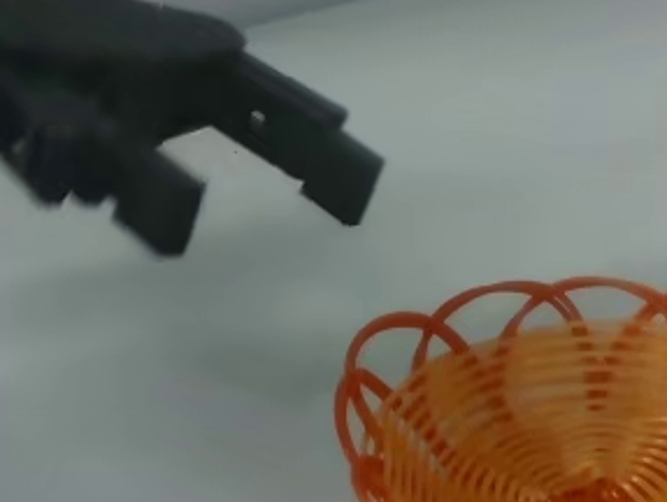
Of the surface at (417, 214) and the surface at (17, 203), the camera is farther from the surface at (17, 203).
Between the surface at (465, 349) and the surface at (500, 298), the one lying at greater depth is the surface at (500, 298).
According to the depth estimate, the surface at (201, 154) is 25 in from the camera.
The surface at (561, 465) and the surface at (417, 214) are 8 in apart.
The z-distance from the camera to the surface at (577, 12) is 29 in.
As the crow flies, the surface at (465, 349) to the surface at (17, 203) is 12 in.
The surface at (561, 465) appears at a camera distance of 14 in.
